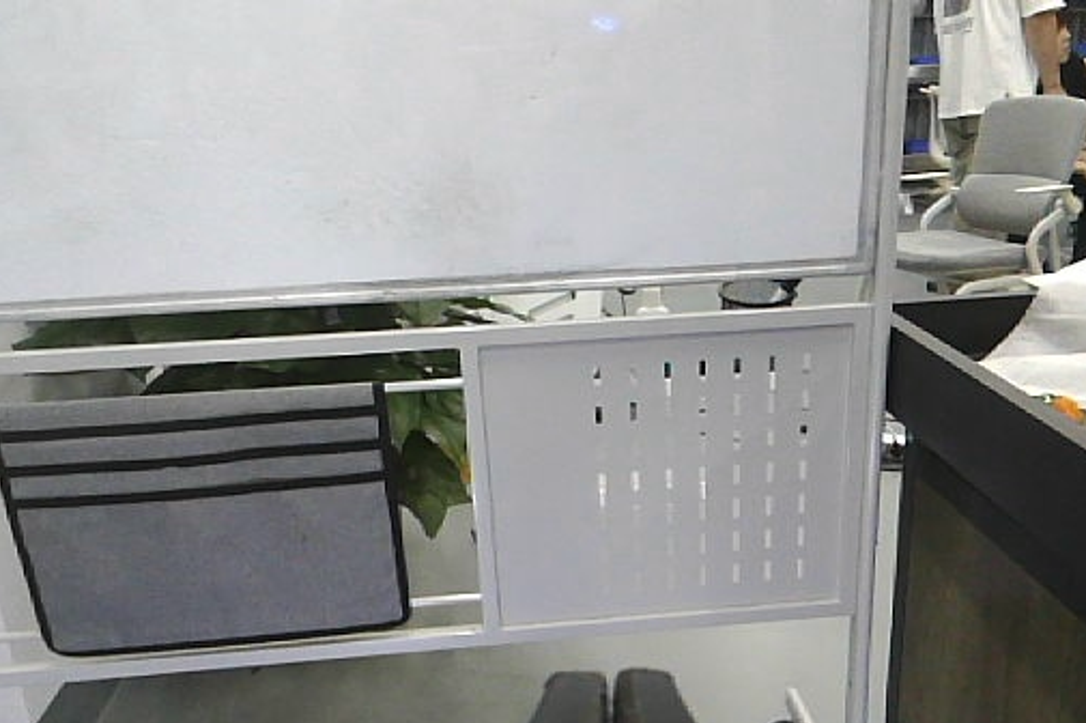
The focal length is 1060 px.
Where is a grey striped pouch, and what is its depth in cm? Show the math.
Position in the image: (218, 517)
Edge pixels: (13, 532), (395, 505)
Apparent size = sqrt((395 - 13)**2 + (532 - 505)**2) = 383 px
Physical size ~ 40.1 cm
Distance = focal length * physical size / apparent size = 1060 * 40.1 / 383 = 111.0 cm
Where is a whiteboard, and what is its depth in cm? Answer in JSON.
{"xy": [132, 149], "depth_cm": 103.2}
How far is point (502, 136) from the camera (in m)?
1.064
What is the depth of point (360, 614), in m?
1.223
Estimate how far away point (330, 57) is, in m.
1.022
